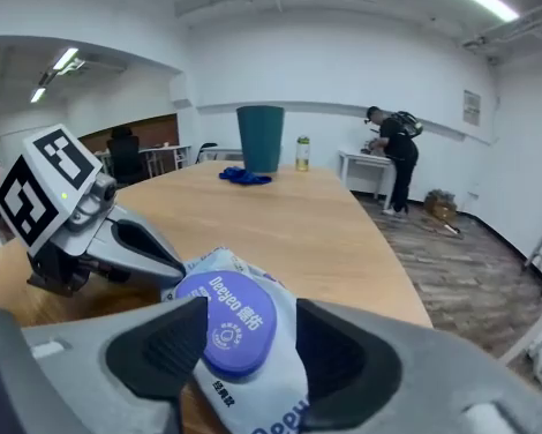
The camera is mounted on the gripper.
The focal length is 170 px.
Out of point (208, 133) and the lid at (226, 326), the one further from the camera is point (208, 133).
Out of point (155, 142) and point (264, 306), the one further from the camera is point (155, 142).
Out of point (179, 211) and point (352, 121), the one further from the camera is point (352, 121).
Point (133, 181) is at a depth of 1.99 meters.
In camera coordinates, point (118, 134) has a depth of 1.88 meters.
